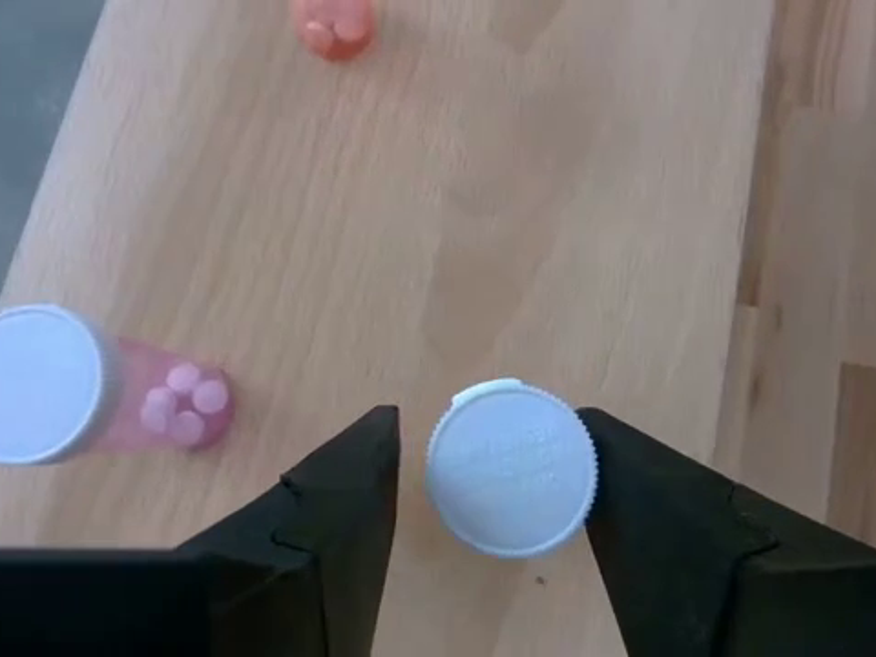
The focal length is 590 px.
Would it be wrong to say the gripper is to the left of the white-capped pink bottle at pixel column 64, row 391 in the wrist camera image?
yes
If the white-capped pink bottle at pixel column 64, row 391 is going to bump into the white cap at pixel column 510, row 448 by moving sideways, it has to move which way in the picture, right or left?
right
